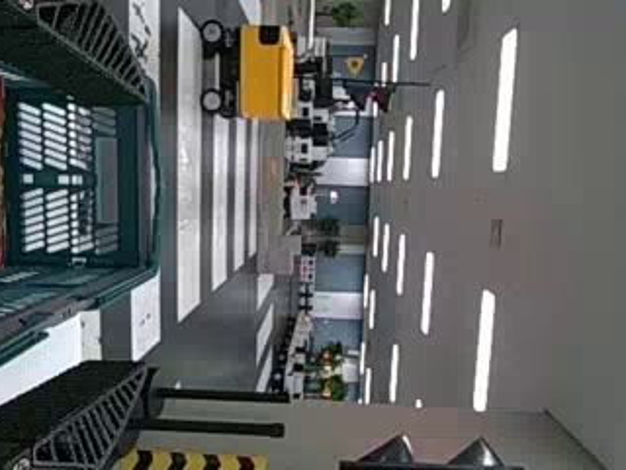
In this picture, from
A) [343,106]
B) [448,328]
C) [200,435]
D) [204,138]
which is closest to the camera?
[200,435]

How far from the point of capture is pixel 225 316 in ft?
15.378

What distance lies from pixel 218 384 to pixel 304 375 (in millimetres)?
5500

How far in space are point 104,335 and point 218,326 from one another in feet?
7.471

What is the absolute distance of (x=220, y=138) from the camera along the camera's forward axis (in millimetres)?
4107

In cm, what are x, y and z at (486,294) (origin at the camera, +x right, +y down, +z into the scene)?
(168.9, 58.3, 415.0)

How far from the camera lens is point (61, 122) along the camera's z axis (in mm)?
429

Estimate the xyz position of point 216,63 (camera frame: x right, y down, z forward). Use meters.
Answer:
(-0.886, -1.569, 3.852)

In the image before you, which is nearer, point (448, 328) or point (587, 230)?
point (587, 230)

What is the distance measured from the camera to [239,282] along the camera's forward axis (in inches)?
209.73

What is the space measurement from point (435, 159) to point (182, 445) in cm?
521.5

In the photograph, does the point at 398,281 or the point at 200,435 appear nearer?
the point at 200,435

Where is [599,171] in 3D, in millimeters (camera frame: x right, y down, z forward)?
(1716, -382, 2534)

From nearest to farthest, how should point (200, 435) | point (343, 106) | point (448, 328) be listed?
1. point (200, 435)
2. point (448, 328)
3. point (343, 106)

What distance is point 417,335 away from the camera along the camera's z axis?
22.990ft

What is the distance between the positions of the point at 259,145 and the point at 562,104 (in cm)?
420.4

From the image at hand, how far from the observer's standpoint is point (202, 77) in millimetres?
3483

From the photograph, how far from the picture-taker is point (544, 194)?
316.7 cm

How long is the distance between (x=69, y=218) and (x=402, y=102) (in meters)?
9.453

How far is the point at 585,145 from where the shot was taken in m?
2.675

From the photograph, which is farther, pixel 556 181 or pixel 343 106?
pixel 343 106

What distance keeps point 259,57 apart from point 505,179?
2.412m

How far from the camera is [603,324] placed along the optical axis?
2.439 metres
